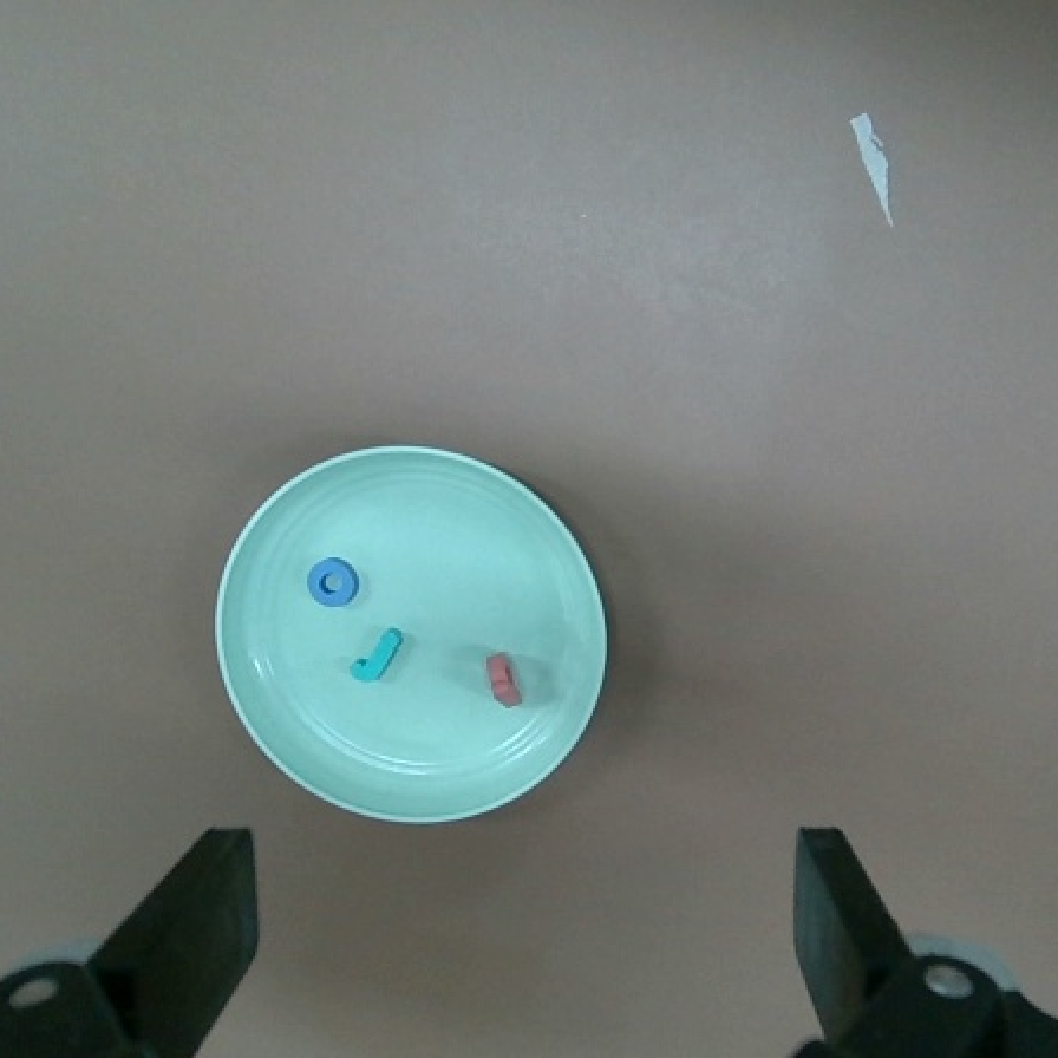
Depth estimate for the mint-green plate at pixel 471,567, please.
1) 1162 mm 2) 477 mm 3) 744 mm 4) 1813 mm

2) 477 mm

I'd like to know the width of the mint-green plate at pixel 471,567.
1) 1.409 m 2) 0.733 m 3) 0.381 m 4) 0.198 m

4) 0.198 m

